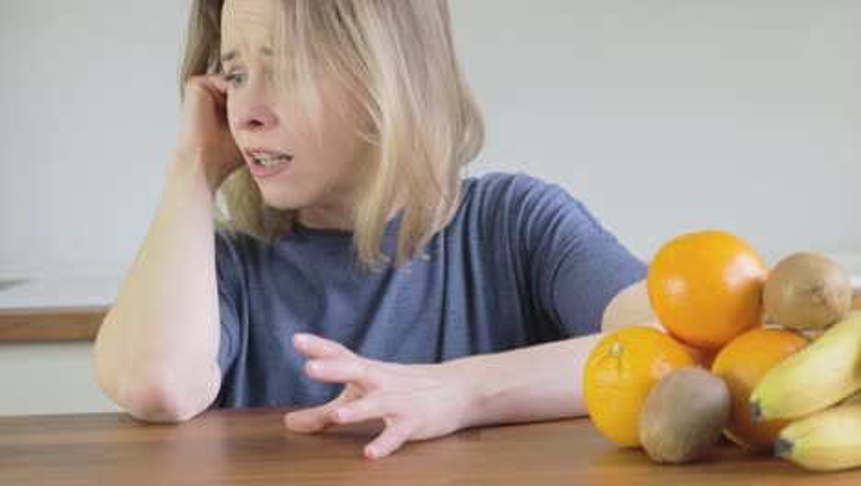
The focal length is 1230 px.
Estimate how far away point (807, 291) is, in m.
0.783
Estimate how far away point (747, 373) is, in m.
0.790
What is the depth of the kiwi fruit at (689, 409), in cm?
76.5
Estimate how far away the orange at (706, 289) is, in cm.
82.7
